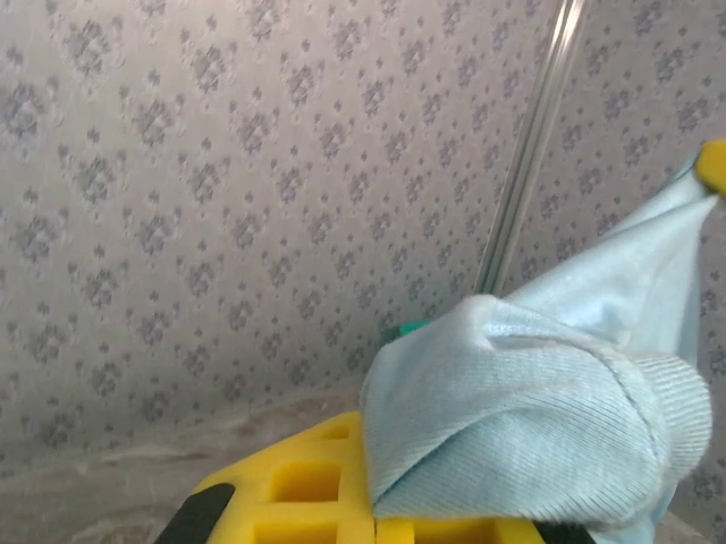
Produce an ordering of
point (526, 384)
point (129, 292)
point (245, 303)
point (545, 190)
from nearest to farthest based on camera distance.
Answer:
point (526, 384) → point (129, 292) → point (245, 303) → point (545, 190)

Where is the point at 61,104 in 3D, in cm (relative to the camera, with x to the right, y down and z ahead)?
(-30.2, -16.5, 43.3)

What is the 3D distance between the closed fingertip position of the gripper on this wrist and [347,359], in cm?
74.1

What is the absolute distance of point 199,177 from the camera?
0.538 metres

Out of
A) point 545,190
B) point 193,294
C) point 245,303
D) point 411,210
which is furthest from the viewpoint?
point 545,190

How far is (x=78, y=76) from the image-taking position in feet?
1.415

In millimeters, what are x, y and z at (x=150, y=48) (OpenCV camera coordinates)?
(-226, -233, 456)

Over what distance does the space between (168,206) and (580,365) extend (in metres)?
0.545

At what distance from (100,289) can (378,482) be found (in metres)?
0.558

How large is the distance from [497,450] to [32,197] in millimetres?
539

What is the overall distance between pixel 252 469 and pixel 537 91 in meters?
0.894

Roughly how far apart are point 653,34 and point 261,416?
2.802 ft

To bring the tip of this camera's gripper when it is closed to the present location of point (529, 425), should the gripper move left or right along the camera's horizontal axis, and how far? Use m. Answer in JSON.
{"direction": "right", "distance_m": 0.021}

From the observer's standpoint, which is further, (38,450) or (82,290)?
(38,450)

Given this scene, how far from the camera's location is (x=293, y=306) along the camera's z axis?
69.9cm

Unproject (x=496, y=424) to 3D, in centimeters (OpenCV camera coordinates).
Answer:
(1.8, 2.1, 6.2)

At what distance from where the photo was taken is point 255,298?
653 millimetres

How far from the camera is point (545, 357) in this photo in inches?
2.61

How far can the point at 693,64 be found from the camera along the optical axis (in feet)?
2.125

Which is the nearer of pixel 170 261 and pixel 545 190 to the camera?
pixel 170 261

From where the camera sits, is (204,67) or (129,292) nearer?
(204,67)

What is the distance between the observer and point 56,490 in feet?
1.709

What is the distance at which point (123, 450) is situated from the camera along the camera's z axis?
58.9cm

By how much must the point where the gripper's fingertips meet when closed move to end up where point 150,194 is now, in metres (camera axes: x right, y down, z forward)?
(-0.254, -0.126, 0.419)

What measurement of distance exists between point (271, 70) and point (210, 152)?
0.406ft

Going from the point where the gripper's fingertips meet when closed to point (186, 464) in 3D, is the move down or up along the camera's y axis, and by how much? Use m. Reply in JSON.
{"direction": "down", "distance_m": 0.220}

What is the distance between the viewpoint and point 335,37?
0.566 meters
